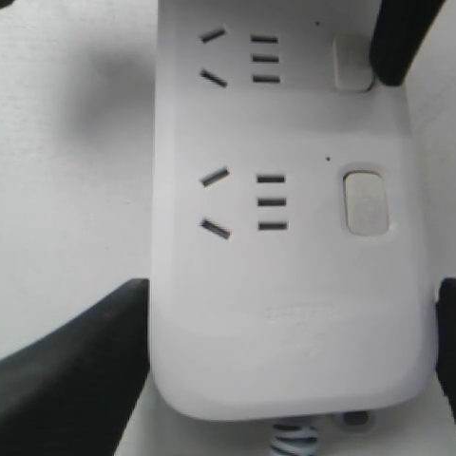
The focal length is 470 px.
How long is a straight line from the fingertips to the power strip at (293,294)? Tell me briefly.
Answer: Distance is 0.5 in.
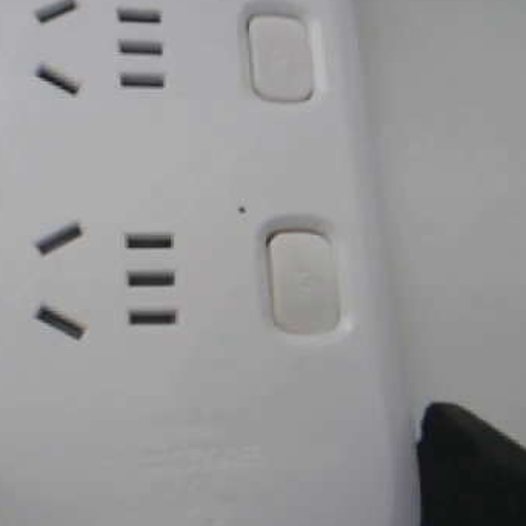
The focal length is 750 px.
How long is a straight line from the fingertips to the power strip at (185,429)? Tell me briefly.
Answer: Distance is 0.5 in.
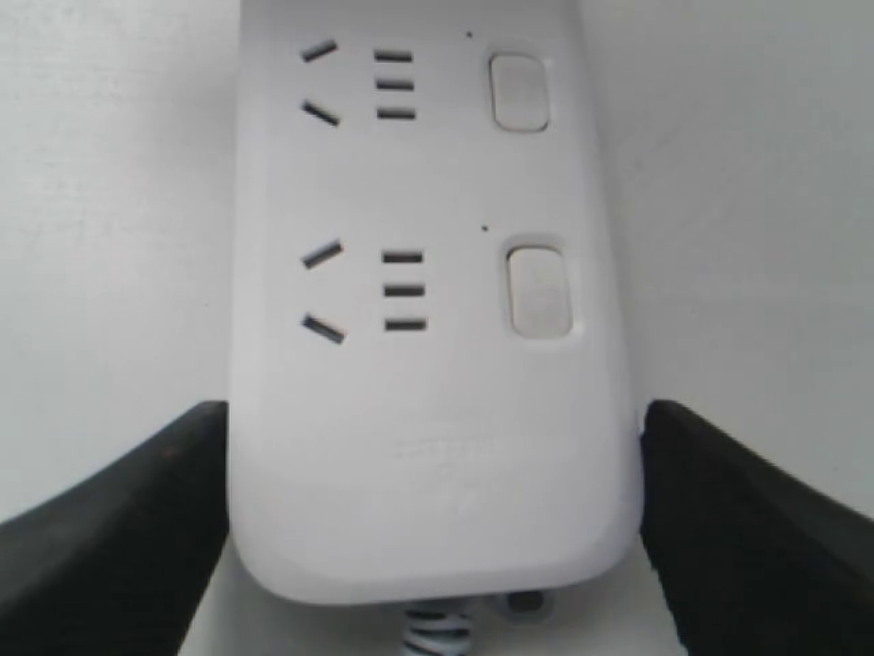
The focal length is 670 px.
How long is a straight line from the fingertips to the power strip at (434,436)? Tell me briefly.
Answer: Distance is 0.4 in.
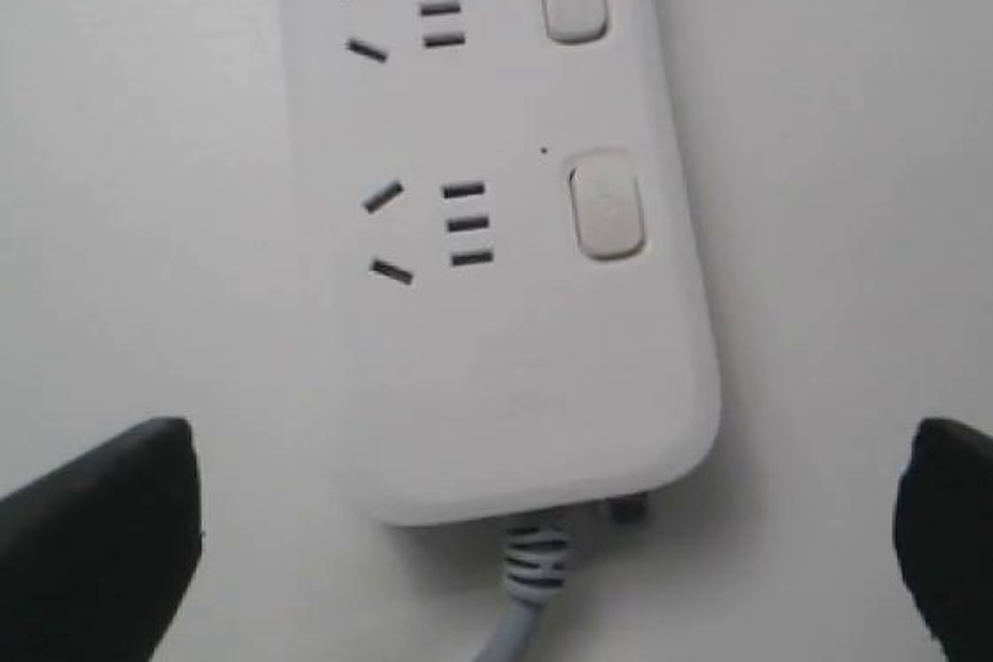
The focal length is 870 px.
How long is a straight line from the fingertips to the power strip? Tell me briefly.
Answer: Distance is 2.2 in.
